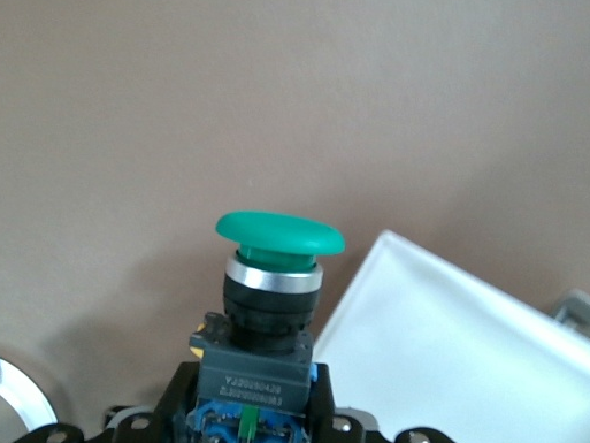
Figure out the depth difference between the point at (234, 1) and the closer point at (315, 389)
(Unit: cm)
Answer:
Close to 16.5 centimeters.
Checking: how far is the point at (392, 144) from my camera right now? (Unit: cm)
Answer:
That's 30.4 centimeters.
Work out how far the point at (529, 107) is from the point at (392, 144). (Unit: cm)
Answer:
It comes to 8.8 centimeters.
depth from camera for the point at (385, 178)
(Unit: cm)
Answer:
30.8 centimeters, roughly.
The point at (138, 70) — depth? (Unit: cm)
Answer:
32.1 centimeters from the camera.
